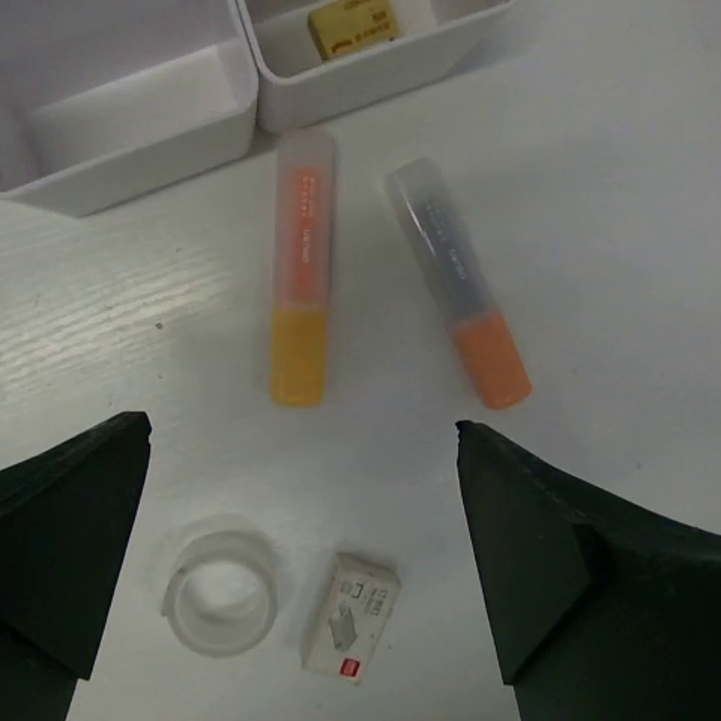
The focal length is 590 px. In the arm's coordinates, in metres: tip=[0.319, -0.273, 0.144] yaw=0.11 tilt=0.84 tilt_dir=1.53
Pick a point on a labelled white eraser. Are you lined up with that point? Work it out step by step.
Labelled white eraser: at (364, 589)
Where the gripper would land if lowered straight down: (269, 389)
Offset right in the image: about 0.044 m
Offset up in the image: about -0.092 m
Image right, in the arm's axes = (cos(yaw), sin(yaw)) = (cos(0.11), sin(0.11)) = (0.994, 0.110)
Image up, in the arm's axes = (-sin(yaw), cos(yaw)) = (-0.110, 0.994)
Move = offset right * image right + offset up * image up = 0.044 * (0.994, 0.110) + (-0.092) * (-0.110, 0.994) = (0.054, -0.087) m
New position = tip + move = (0.319, -0.273) + (0.054, -0.087) = (0.373, -0.360) m
Distance to move = sqrt(0.054^2 + (-0.087)^2) = 0.102 m
Lined up (within 0.02 m)? 0.102 >= 0.02, so no
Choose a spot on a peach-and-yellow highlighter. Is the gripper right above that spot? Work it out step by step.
Peach-and-yellow highlighter: at (304, 165)
Where the gripper would land if lowered straight down: (269, 389)
Offset right in the image: about 0.013 m
Offset up in the image: about 0.094 m
Image right, in the arm's axes = (cos(yaw), sin(yaw)) = (cos(0.11), sin(0.11)) = (0.994, 0.110)
Image up, in the arm's axes = (-sin(yaw), cos(yaw)) = (-0.110, 0.994)
Move = offset right * image right + offset up * image up = 0.013 * (0.994, 0.110) + 0.094 * (-0.110, 0.994) = (0.003, 0.095) m
New position = tip + move = (0.319, -0.273) + (0.003, 0.095) = (0.322, -0.178) m
Distance to move = sqrt(0.003^2 + 0.095^2) = 0.095 m
Lined up (within 0.02 m)? 0.095 >= 0.02, so no
